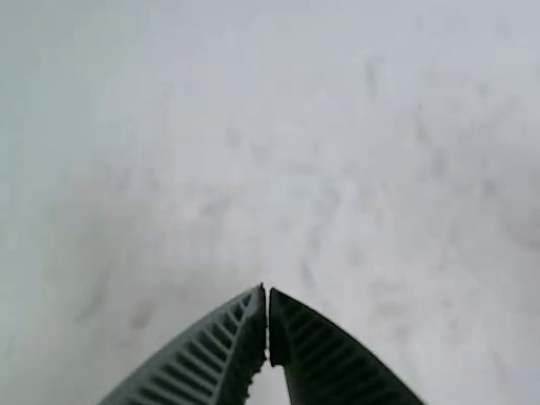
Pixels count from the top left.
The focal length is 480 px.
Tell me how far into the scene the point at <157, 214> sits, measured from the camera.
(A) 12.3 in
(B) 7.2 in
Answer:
B
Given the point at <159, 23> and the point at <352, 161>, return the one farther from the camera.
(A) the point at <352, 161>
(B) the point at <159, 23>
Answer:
B
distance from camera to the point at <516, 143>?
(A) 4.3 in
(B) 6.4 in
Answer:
B
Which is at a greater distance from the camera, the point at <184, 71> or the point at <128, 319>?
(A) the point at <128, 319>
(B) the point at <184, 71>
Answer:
B
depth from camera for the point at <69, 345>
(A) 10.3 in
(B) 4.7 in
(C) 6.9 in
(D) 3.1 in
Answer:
C
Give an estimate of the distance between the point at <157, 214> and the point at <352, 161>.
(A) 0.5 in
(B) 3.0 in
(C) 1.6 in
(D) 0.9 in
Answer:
B
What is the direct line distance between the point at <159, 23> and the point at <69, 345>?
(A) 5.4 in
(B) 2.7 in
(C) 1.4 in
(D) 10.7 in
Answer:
A
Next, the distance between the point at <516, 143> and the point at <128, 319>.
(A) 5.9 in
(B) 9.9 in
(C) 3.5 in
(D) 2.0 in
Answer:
A
